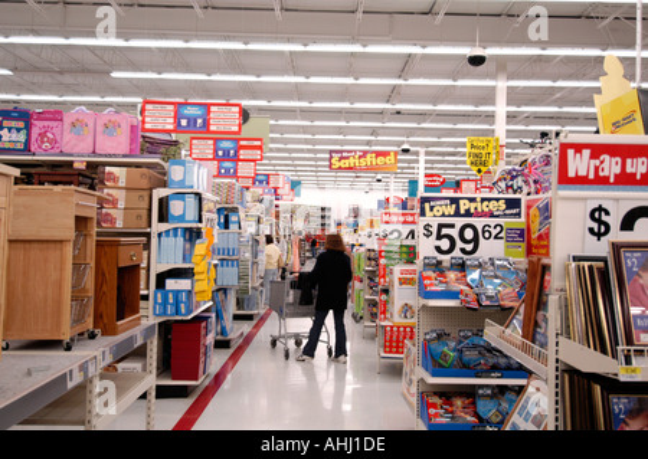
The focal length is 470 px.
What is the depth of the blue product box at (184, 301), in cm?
451.2
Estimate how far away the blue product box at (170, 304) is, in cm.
449.4
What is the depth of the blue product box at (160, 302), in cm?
448.8
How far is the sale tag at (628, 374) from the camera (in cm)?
133.6
